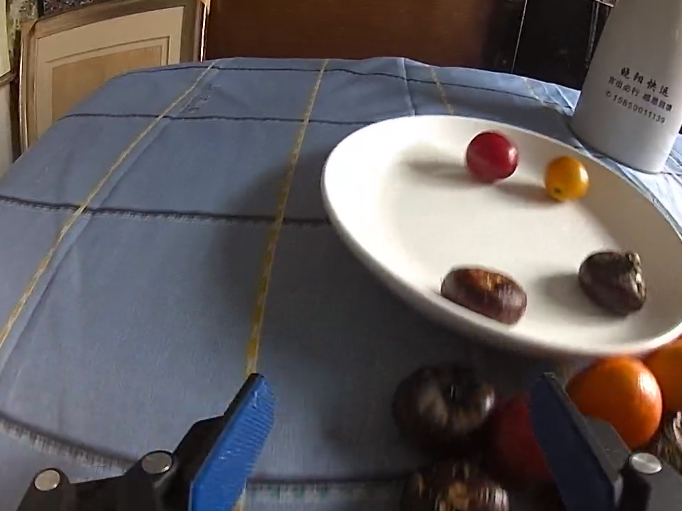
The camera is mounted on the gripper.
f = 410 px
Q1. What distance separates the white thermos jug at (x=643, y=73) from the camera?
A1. approx. 14.3 in

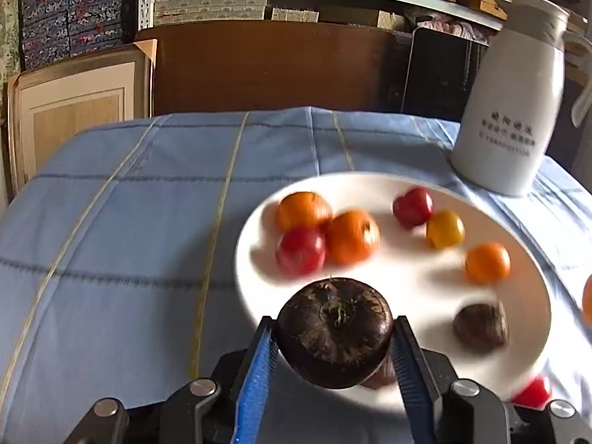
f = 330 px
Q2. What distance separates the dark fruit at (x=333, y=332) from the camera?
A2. approx. 4.3 in

